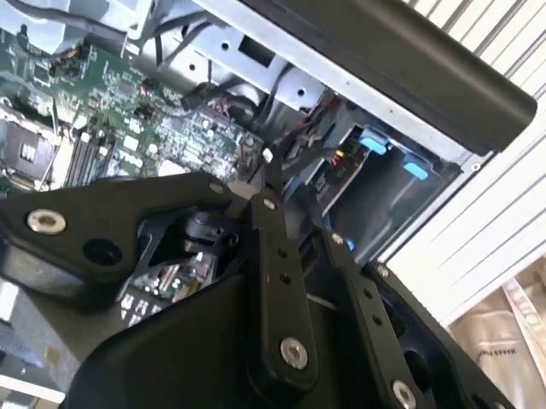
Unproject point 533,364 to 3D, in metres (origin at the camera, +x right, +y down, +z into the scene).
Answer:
(0.426, 0.261, 0.545)

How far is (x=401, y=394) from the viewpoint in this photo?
0.064m

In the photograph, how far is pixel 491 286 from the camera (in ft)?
1.516

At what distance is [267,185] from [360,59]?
84 mm

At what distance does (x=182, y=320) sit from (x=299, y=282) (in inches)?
1.18

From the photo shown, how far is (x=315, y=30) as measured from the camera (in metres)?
0.159

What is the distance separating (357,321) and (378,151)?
14.1cm

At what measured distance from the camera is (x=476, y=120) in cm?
17.6

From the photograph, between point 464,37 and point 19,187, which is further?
point 19,187

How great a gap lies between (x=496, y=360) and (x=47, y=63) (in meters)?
0.759

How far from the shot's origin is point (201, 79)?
329mm

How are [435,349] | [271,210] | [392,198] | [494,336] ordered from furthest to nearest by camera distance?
1. [494,336]
2. [392,198]
3. [271,210]
4. [435,349]

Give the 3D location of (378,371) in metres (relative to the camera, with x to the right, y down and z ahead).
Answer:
(0.021, 0.033, 0.066)

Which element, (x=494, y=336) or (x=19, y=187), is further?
(x=494, y=336)

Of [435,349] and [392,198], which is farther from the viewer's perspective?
[392,198]

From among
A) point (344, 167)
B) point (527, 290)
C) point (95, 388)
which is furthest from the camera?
point (527, 290)

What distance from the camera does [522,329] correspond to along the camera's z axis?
58.3 centimetres

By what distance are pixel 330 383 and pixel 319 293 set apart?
0.035 meters

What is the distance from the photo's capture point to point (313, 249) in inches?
4.66

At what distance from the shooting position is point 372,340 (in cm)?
7.3

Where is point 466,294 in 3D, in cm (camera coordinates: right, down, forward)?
(27.4, 12.8, 47.1)

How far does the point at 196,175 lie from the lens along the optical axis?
109mm

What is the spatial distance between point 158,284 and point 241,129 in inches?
9.50
